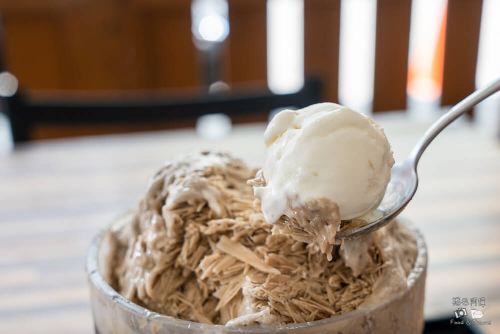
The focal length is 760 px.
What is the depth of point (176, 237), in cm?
27.8
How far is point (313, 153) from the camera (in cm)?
25.9
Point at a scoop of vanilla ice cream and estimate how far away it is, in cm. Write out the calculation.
Position in the image: (324, 160)
Endpoints: (262, 168), (392, 154)
Apparent span = √((392 − 262)² + (168 − 154)²) = 131 px
Real span ≈ 4.5 cm
Distance from the camera = focal length × real span / apparent span = 760 × 4.5 / 131 = 26.1 cm
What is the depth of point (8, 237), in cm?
38.5
